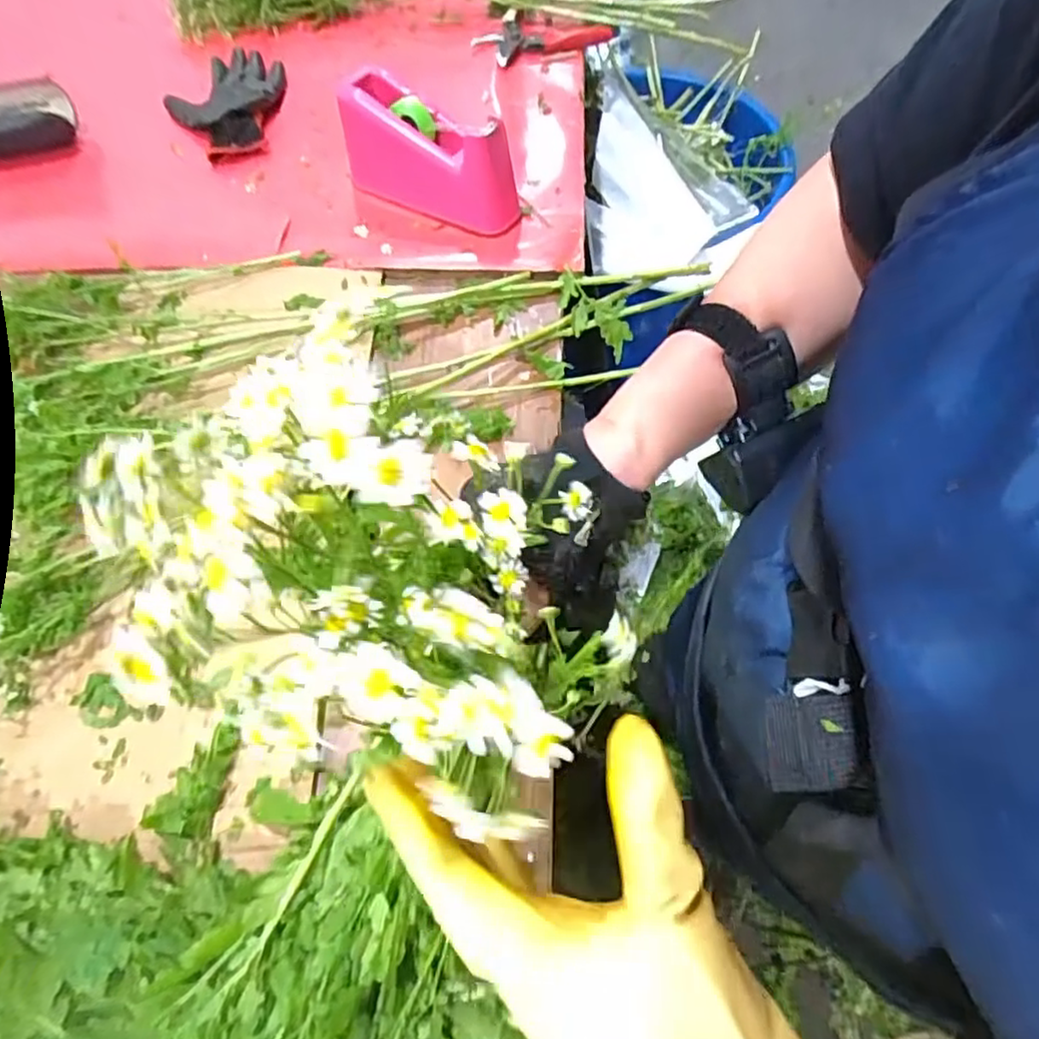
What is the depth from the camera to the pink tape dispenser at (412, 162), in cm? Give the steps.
Opposite edges: (340, 118), (518, 193)
Real size parallel to the image plane ≈ 20.5 cm
Size in the image = √((518 - 340)² + (193 - 118)²) = 193 px
Focal length ≈ 660 px
Distance from the camera = focal length × real size / size in the image = 660 × 20.5 / 193 = 70.1 cm
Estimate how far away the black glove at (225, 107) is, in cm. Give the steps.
Opposite edges: (189, 133), (280, 61)
Real size parallel to the image plane ≈ 14.4 cm
Size in the image = √((280 - 189)² + (133 - 61)²) = 116 px
Distance from the camera = focal length × real size / size in the image = 660 × 14.4 / 116 = 81.9 cm
